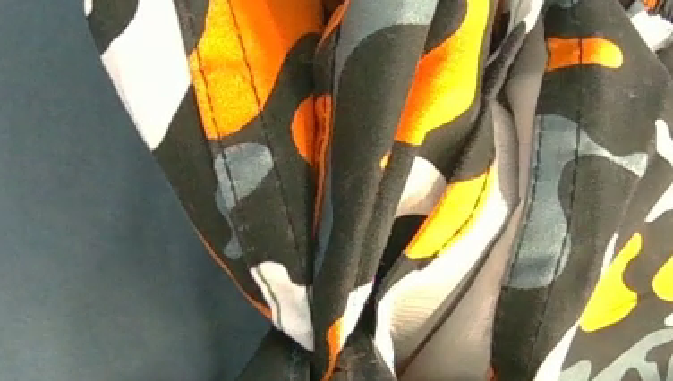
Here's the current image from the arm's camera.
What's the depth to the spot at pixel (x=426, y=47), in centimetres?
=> 12.3 centimetres
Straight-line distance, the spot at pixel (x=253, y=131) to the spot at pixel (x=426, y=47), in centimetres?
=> 3.1 centimetres
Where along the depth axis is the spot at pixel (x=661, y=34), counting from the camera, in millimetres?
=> 220 millimetres
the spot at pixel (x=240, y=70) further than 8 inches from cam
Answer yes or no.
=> no
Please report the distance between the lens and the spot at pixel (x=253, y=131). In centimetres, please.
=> 11.6 centimetres
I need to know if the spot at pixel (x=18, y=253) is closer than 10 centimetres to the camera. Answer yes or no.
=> no
